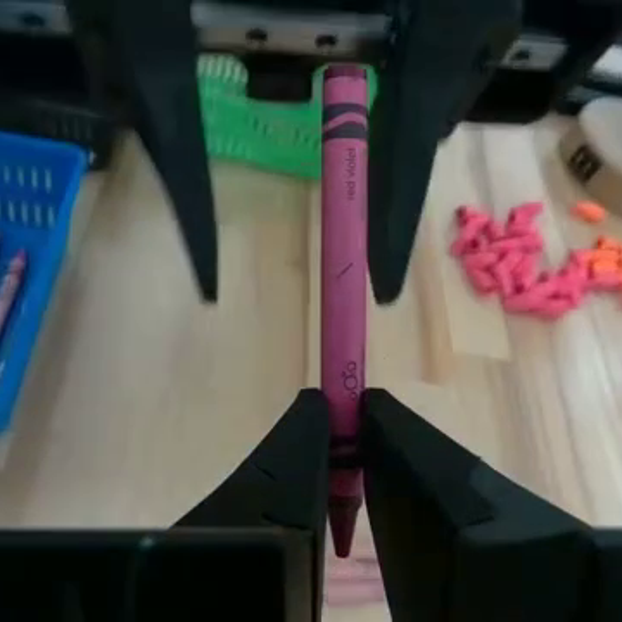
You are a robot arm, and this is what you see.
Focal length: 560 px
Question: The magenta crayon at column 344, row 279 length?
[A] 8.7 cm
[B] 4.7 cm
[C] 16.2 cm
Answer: [A] 8.7 cm

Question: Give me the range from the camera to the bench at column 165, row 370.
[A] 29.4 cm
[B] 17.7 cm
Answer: [A] 29.4 cm

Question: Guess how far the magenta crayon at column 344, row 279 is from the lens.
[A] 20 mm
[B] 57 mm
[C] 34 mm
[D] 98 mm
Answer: [D] 98 mm

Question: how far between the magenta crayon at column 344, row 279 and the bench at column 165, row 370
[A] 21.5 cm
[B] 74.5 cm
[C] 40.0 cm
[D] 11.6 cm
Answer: [A] 21.5 cm

